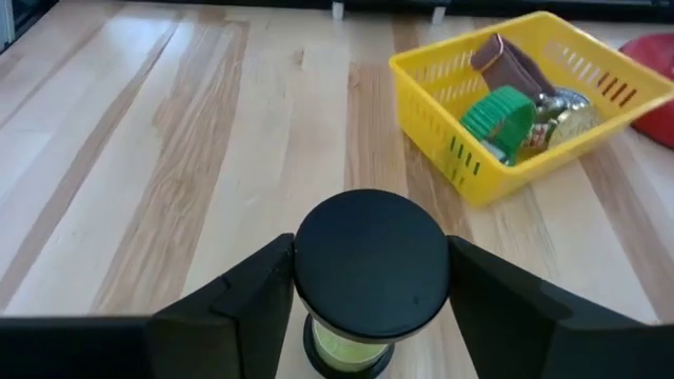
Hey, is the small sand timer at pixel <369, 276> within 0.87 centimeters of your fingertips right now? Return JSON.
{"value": false}
